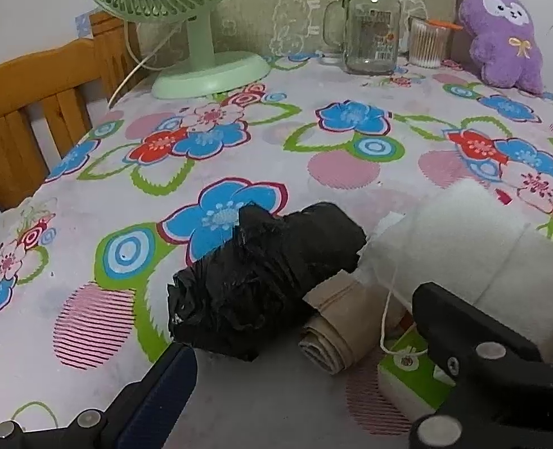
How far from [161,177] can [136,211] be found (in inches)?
1.69

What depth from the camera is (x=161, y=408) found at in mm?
86

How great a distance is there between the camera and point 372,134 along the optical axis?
0.294m

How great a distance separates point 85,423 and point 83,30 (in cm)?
66.4

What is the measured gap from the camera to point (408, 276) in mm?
127

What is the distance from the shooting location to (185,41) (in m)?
0.528

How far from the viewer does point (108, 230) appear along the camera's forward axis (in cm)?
22.5

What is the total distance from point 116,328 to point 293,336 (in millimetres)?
94

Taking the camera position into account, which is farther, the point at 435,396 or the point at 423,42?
the point at 423,42

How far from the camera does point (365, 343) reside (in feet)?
0.436

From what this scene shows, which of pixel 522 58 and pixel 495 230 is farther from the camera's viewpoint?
pixel 522 58

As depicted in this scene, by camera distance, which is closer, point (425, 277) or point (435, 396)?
point (435, 396)

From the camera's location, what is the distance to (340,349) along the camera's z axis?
128 mm

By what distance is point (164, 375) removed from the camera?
93mm

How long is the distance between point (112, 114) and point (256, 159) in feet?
0.887

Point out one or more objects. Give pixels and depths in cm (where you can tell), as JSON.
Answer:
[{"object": "green tissue pack", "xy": [416, 373], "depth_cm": 10.5}, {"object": "cotton swab cup", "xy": [427, 42], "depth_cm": 45.0}, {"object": "purple plush", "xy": [500, 36], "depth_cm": 38.6}, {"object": "crumpled black bag", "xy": [258, 284], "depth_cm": 13.8}, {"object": "rolled beige cloth", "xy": [337, 334], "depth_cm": 13.2}, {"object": "glass jar", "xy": [371, 25]}]

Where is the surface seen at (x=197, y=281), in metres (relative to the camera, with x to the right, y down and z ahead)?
(-0.035, 0.024, 0.148)

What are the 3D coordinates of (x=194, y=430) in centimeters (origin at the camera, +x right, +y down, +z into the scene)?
(-3.7, 8.2, 12.1)
